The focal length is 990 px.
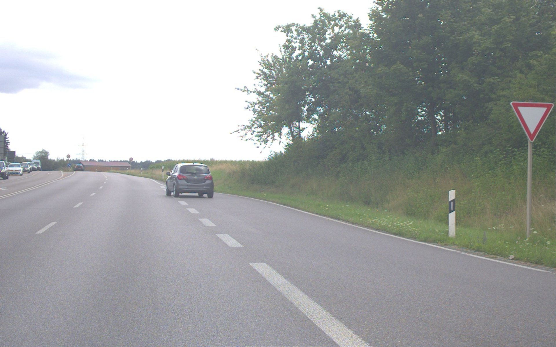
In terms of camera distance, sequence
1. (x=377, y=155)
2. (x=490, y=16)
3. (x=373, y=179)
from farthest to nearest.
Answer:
(x=377, y=155), (x=373, y=179), (x=490, y=16)

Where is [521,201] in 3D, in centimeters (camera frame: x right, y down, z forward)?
(665, 87, 2691)

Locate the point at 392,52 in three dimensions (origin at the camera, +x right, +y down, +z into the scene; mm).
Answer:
(4860, -4887, 41491)

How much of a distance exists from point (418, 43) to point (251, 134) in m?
21.0

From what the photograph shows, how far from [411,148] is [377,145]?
2.02 metres

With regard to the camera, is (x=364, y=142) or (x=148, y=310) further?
(x=364, y=142)

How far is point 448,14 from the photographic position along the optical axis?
41104 millimetres

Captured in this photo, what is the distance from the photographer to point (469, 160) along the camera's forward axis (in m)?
37.3

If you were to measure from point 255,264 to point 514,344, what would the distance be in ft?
22.0

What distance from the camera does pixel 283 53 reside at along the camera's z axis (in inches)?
2314

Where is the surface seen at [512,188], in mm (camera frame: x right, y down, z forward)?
(7098, 569, 29785)

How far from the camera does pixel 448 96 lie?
40730 millimetres

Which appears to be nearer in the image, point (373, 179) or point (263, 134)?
point (373, 179)

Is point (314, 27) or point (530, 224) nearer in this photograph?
point (530, 224)

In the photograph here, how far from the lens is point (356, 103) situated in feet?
164

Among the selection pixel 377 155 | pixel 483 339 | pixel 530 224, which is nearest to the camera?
pixel 483 339

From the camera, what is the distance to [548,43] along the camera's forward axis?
39102 mm

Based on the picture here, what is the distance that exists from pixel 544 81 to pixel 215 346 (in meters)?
26.7

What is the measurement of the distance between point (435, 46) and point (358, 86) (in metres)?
6.87

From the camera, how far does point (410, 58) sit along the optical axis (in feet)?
136

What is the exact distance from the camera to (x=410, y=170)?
39.6 meters

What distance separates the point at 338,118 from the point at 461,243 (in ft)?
115

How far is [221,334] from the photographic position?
28.8ft
